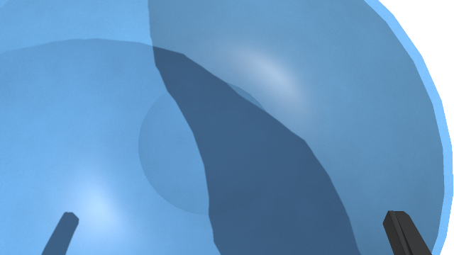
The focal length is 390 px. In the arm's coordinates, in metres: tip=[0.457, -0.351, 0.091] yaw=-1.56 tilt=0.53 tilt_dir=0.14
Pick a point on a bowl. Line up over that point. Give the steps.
Bowl: pixel (216, 129)
Spot straight below the gripper: (222, 130)
Error right in the picture ≈ -0.004 m
Error up in the picture ≈ 0.001 m
Picture right, in the arm's axes = (cos(yaw), sin(yaw)) = (cos(-1.56), sin(-1.56)) = (0.011, -1.000)
Picture up, in the arm's axes = (-sin(yaw), cos(yaw)) = (1.000, 0.011)
Move = error right · picture right + error up · picture up = -0.004 · (0.011, -1.000) + 0.001 · (1.000, 0.011) = (0.001, 0.004) m
Goal = tip + move = (0.457, -0.351) + (0.001, 0.004) = (0.458, -0.347) m
Length of the move = √(0.001² + 0.004²) = 0.004 m
Lined up before the move (within 0.02 m)? 0.004 < 0.02, so yes
